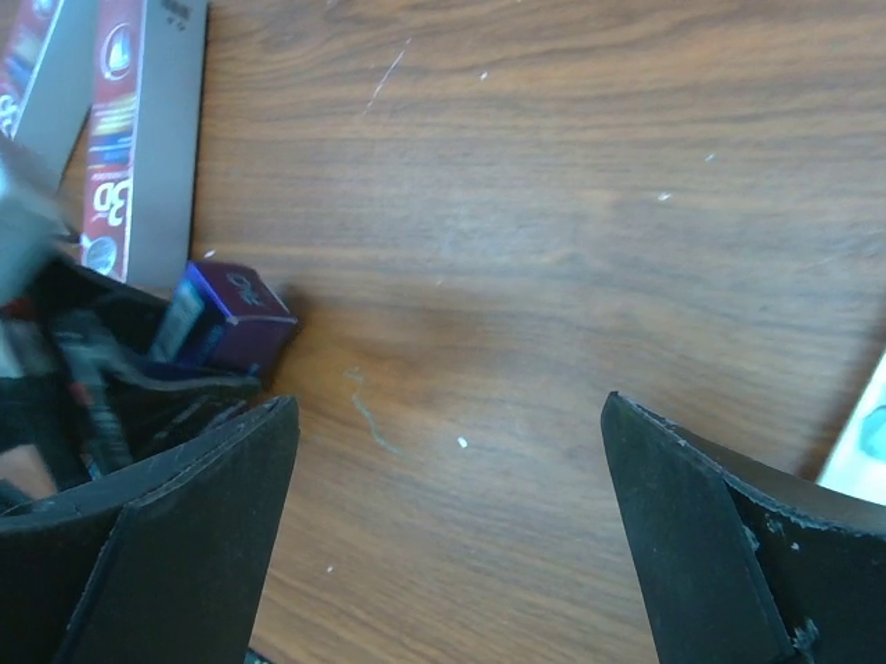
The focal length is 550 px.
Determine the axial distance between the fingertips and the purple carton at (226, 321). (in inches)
That'd be 3.5 in.

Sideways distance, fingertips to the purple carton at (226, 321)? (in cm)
Just about 10.7 cm left.

